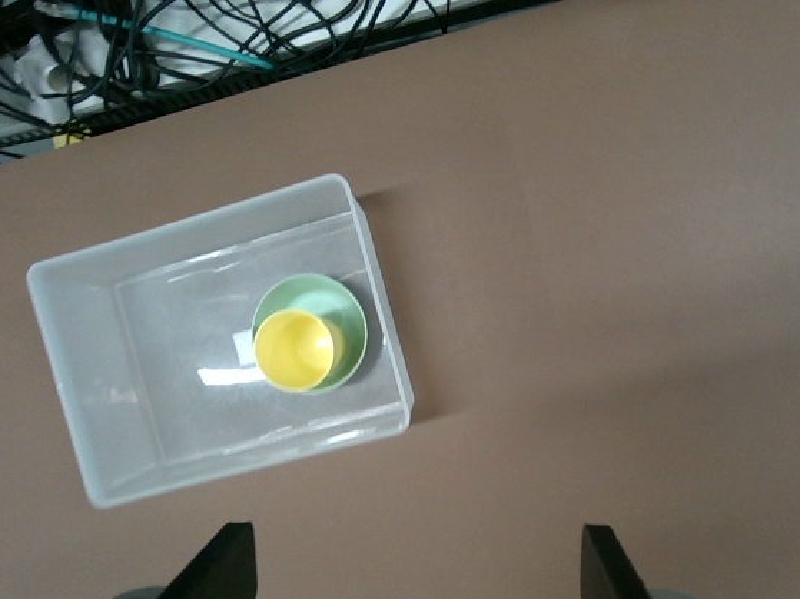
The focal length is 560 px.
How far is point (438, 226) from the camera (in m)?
0.587
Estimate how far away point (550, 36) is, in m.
0.571
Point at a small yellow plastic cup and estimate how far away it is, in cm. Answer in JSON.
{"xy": [298, 346], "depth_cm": 54.4}
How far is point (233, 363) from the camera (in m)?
0.611
